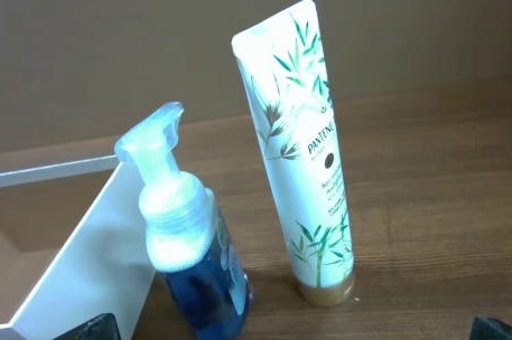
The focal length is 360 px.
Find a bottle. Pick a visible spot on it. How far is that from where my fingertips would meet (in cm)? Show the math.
Where the fingertips would meet: at (304, 333), depth ≈ 9.5 cm
Bottle: at (189, 245), depth ≈ 22.1 cm
Ahead = object depth - fingertip depth = 22.1 - 9.5 = 12.6 cm
Right of the fingertips ≈ -7.0 cm
Down from the fingertips ≈ -0.7 cm
Distance = √(ahead² + right² + down²) = √(12.6² + (-7.0)² + (-0.7)²) = 14.4 cm
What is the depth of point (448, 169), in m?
0.413
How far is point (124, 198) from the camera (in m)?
0.309
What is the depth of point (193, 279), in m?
0.230
